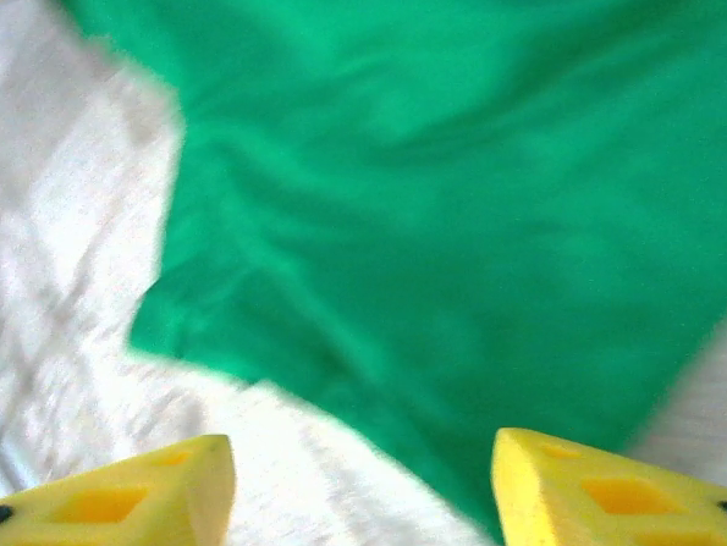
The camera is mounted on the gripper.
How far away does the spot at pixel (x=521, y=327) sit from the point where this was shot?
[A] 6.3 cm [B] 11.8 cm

B

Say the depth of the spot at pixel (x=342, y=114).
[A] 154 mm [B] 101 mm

A

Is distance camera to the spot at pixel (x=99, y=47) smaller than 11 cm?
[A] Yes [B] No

B

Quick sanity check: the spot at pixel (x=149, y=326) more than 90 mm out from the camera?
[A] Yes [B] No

A

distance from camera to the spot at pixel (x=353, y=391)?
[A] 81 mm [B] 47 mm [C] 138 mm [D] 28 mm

C

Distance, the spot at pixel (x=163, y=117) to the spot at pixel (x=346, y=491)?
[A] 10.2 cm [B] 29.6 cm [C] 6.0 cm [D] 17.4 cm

D

